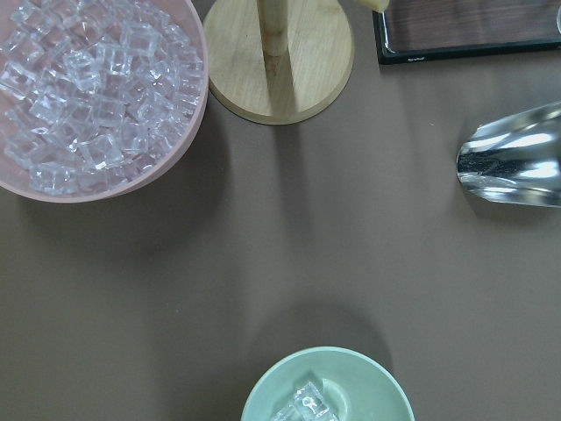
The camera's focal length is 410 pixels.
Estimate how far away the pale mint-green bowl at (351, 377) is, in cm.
32.3
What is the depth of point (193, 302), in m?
0.371
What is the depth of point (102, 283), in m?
0.372
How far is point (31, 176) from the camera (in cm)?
30.7
